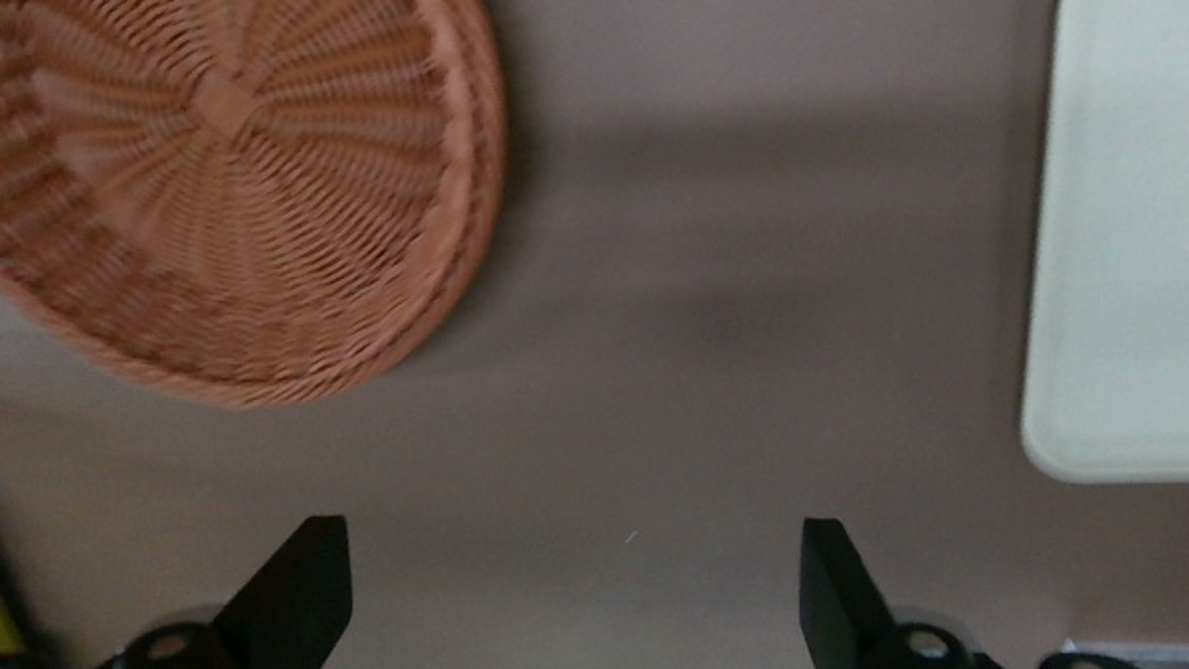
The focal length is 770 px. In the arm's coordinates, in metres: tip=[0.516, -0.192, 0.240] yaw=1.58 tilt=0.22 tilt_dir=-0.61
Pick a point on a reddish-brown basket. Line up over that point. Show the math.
Reddish-brown basket: pixel (238, 115)
Spot straight below the gripper: (674, 225)
Error right in the picture ≈ -0.219 m
Error up in the picture ≈ 0.055 m
Picture right, in the arm's axes = (cos(yaw), sin(yaw)) = (cos(1.58), sin(1.58)) = (-0.009, 1.000)
Picture up, in the arm's axes = (-sin(yaw), cos(yaw)) = (-1.000, -0.009)
Move = error right × picture right + error up × picture up = -0.219 × (-0.009, 1.000) + 0.055 × (-1.000, -0.009) = (-0.053, -0.219) m
Goal = tip + move = (0.516, -0.192) + (-0.053, -0.219) = (0.463, -0.411) m
Length of the move = √((-0.053)² + (-0.219)²) = 0.225 m
Already lined up (within 0.02 m)? 0.225 ≥ 0.02, so no
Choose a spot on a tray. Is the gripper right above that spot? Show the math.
Tray: pixel (1168, 196)
Spot straight below the gripper: (674, 225)
Error right in the picture ≈ 0.228 m
Error up in the picture ≈ 0.021 m
Picture right, in the arm's axes = (cos(yaw), sin(yaw)) = (cos(1.58), sin(1.58)) = (-0.009, 1.000)
Picture up, in the arm's axes = (-sin(yaw), cos(yaw)) = (-1.000, -0.009)
Move = error right × picture right + error up × picture up = 0.228 × (-0.009, 1.000) + 0.021 × (-1.000, -0.009) = (-0.023, 0.228) m
Goal = tip + move = (0.516, -0.192) + (-0.023, 0.228) = (0.493, 0.036) m
Length of the move = √((-0.023)² + 0.228²) = 0.229 m
Lined up (within 0.02 m)? 0.229 ≥ 0.02, so no
